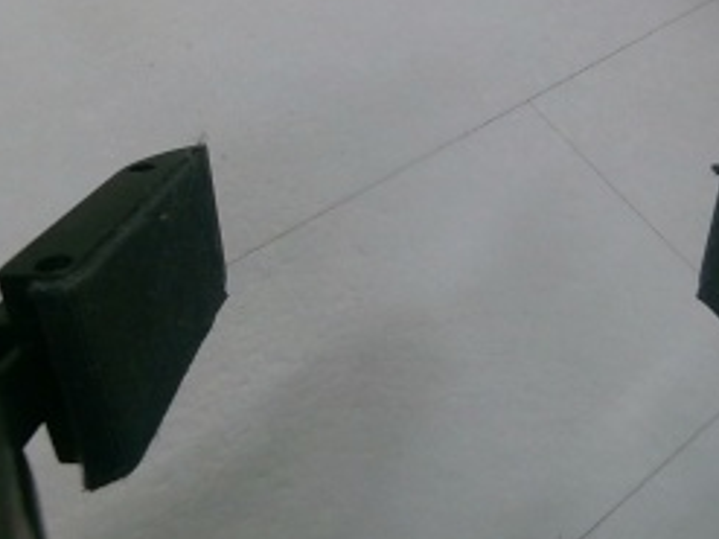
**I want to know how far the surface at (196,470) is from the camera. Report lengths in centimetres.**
13.1

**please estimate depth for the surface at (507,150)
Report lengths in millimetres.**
165

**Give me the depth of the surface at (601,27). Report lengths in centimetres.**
18.5

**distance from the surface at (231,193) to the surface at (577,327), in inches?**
3.5

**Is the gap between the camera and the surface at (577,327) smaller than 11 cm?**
no

